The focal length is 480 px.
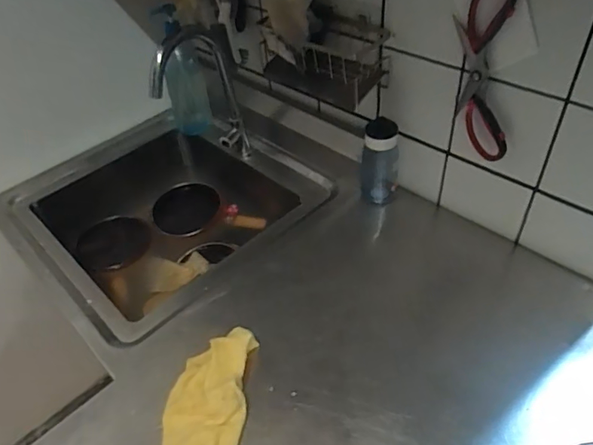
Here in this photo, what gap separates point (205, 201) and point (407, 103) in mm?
567

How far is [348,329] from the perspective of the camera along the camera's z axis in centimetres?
71.4

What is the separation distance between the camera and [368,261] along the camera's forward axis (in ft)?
2.705

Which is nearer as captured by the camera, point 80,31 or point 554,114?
point 554,114

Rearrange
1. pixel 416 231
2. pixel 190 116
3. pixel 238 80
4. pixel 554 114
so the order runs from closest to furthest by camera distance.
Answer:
pixel 554 114 < pixel 416 231 < pixel 238 80 < pixel 190 116

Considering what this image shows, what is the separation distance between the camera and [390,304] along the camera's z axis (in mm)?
749

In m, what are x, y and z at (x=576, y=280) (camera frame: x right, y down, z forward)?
(0.438, 0.091, 0.756)

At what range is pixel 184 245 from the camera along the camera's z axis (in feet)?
3.542

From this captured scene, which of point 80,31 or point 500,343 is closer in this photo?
point 500,343

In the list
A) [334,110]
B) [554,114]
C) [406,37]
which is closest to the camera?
[554,114]

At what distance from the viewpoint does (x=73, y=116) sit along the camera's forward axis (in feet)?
4.064

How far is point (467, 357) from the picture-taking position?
2.199 ft

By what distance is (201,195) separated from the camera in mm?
1181

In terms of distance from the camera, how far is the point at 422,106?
2.622ft

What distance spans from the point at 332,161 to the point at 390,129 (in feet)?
0.628

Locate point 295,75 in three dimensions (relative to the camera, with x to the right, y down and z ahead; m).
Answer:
(-0.002, -0.273, 0.879)

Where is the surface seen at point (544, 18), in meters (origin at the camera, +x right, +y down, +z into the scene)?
(0.304, -0.251, 0.589)

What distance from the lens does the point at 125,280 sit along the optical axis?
3.338ft

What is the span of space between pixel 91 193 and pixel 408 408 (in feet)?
2.896

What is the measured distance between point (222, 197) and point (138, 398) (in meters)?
0.633

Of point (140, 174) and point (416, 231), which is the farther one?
point (140, 174)

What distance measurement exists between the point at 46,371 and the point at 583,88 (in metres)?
1.225

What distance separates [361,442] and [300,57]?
1.996ft
